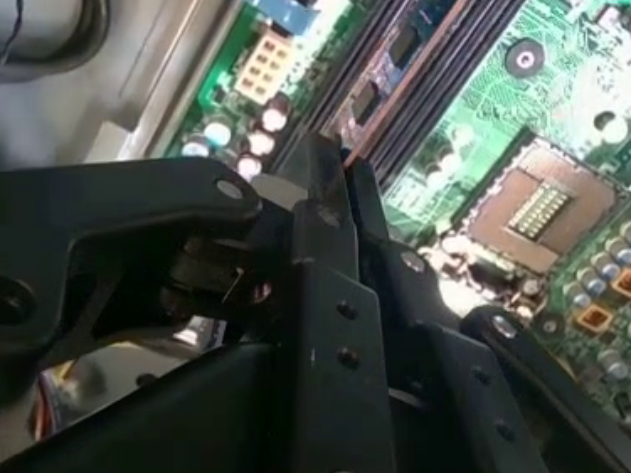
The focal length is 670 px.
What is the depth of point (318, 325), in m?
0.086
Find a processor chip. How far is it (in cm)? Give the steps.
Position in the image: (546, 202)
Opposite edges: (508, 259), (574, 161)
Span in the image = √((574 − 508)² + (259 − 161)²) = 118 px
Physical span ≈ 4.0 cm
Depth = focal length × physical span / span in the image = 670 × 4.0 / 118 = 22.7 cm
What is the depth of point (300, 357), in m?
0.079
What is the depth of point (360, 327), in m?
0.090
